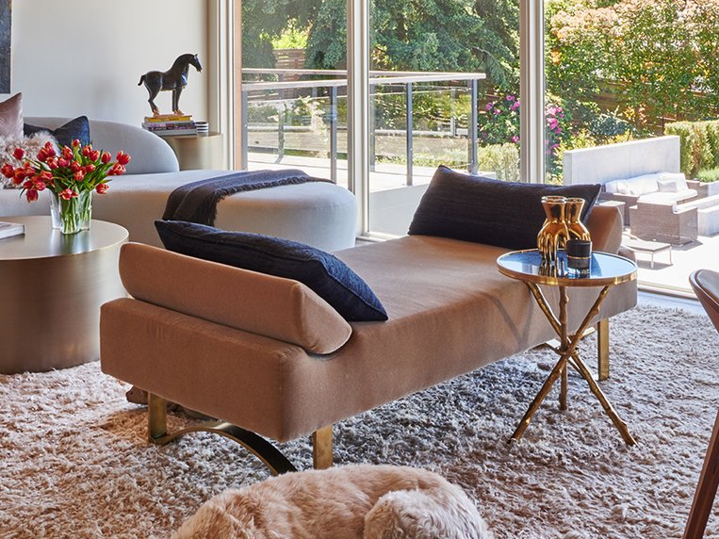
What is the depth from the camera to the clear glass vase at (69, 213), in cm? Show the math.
Edges: (50, 213), (91, 213)
Actual span across the line of sight ≈ 17.7 cm
Span in the image = 91 - 50 = 41 px
Focal length ≈ 1010 px
Depth = focal length * actual span / span in the image = 1010 * 17.7 / 41 = 436.0 cm
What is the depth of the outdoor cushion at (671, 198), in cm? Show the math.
Edges: (637, 201), (698, 195)
Actual span across the line of sight ≈ 32.4 cm
Span in the image = sqrt((698 - 637)^2 + (201 - 195)^2) = 61 px
Depth = focal length * actual span / span in the image = 1010 * 32.4 / 61 = 536.5 cm
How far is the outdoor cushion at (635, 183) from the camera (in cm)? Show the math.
Edges: (604, 191), (657, 183)
Actual span across the line of sight ≈ 29.1 cm
Span in the image = sqrt((657 - 604)^2 + (191 - 183)^2) = 54 px
Depth = focal length * actual span / span in the image = 1010 * 29.1 / 54 = 544.3 cm
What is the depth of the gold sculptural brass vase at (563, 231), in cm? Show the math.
Edges: (556, 195), (556, 275)
Actual span across the line of sight ≈ 26.1 cm
Span in the image = 275 - 195 = 80 px
Depth = focal length * actual span / span in the image = 1010 * 26.1 / 80 = 329.5 cm
